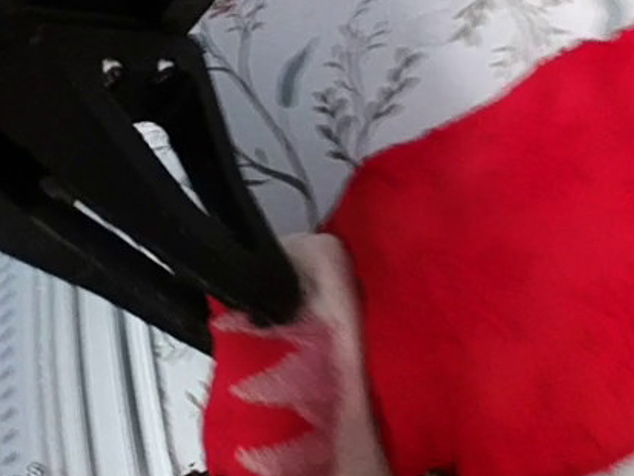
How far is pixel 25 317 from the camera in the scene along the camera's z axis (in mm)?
227

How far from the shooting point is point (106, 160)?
0.087m

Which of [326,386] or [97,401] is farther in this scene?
[97,401]

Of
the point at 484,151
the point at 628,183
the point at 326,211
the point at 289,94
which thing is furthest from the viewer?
the point at 289,94

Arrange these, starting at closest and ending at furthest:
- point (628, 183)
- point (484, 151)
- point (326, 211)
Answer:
point (628, 183) → point (484, 151) → point (326, 211)

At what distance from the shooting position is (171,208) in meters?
0.093

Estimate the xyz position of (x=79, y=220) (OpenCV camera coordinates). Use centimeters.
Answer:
(-5.0, -0.4, 10.2)

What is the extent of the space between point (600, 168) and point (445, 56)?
6.2 centimetres

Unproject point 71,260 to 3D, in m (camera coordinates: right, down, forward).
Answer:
(-0.050, 0.005, 0.099)

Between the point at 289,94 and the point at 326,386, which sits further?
the point at 289,94

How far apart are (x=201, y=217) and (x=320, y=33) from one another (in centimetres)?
10.5

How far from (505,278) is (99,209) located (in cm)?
8.0

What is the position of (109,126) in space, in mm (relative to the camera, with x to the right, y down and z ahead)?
(-36, -19, 85)

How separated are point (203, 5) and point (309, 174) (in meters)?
0.058

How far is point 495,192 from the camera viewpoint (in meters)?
0.109

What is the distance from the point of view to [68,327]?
202 millimetres

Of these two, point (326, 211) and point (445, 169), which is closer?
point (445, 169)

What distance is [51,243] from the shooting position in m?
0.097

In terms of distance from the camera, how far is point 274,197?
0.160 meters

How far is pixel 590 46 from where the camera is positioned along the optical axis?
10.9cm

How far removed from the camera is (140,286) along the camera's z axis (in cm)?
10.4

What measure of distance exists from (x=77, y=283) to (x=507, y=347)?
0.088 metres

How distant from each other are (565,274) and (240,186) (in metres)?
0.074
